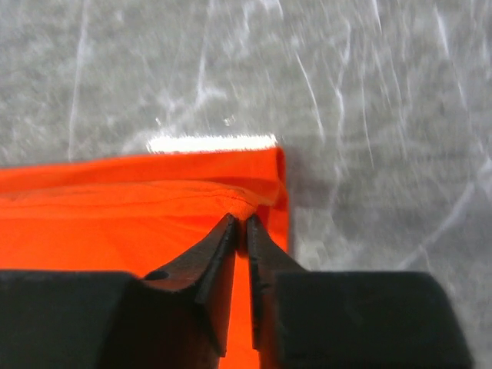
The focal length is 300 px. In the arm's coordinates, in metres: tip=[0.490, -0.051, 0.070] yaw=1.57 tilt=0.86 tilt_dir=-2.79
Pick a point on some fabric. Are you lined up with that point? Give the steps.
Fabric: pixel (127, 214)
Where the gripper would land if lowered vertically: (241, 220)
Gap right in the image ≈ -0.126 m
Gap up in the image ≈ -0.015 m
Image right, in the arm's axes = (cos(yaw), sin(yaw)) = (cos(1.57), sin(1.57)) = (0.001, 1.000)
Image up, in the arm's axes = (-sin(yaw), cos(yaw)) = (-1.000, 0.001)
Move = gap right * image right + gap up * image up = -0.126 * (0.001, 1.000) + (-0.015) * (-1.000, 0.001) = (0.015, -0.126) m
Goal = tip + move = (0.490, -0.051) + (0.015, -0.126) = (0.505, -0.177) m
Distance to move = sqrt(0.015^2 + (-0.126)^2) = 0.127 m
Lined up (within 0.02 m)? 0.127 >= 0.02, so no
